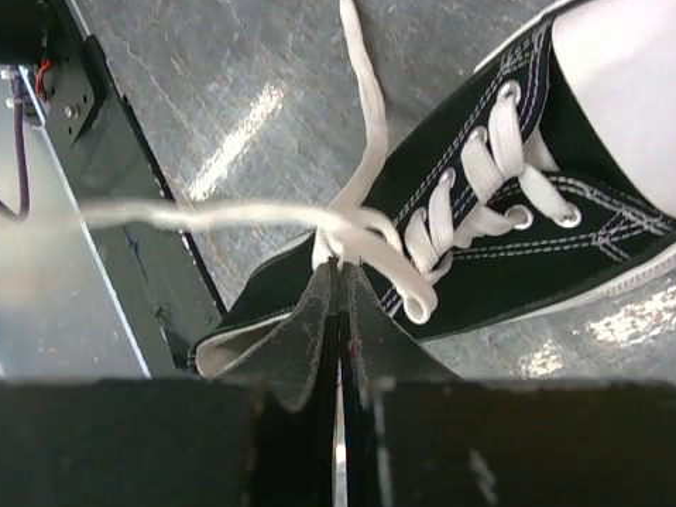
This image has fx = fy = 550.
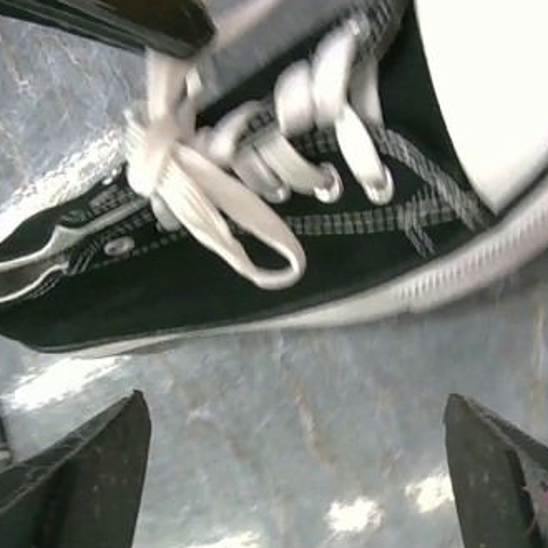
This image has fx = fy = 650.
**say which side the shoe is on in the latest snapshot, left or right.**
right

